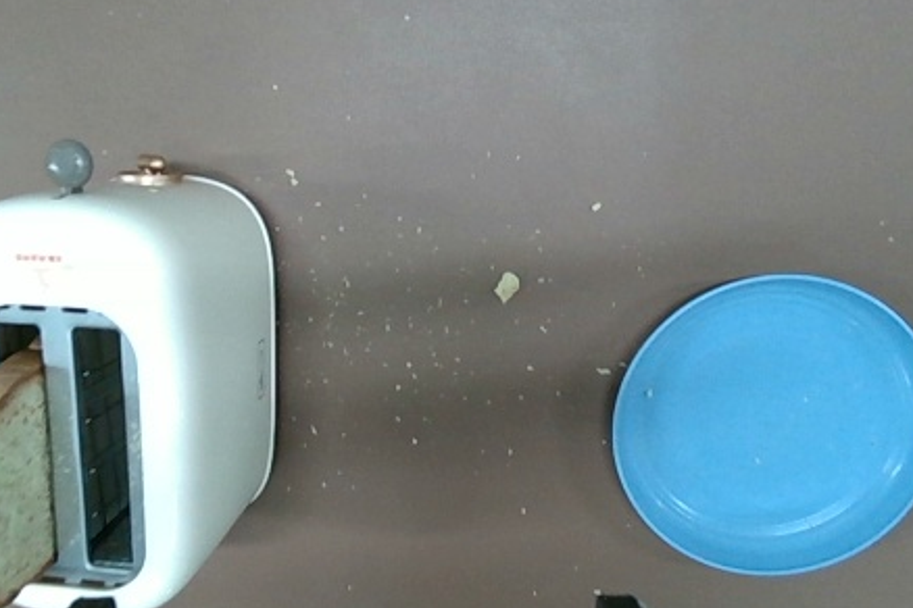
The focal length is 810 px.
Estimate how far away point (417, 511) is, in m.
0.562
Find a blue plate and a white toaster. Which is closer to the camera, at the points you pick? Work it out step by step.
Blue plate: pixel (776, 419), depth ~ 51.5 cm
White toaster: pixel (138, 277), depth ~ 38.0 cm
Compare the depths: 38.0 < 51.5
Closer: white toaster
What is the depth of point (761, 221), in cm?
49.6
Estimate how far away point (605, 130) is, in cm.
49.5
